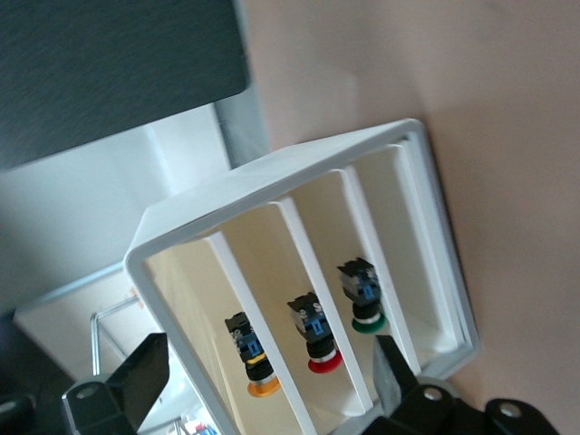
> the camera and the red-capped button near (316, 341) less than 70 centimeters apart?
yes
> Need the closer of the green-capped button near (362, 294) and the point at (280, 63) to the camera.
green-capped button near (362, 294)
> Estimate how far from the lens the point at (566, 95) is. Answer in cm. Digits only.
22.3
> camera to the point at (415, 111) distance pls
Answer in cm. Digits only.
34.8
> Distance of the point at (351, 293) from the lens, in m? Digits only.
0.383
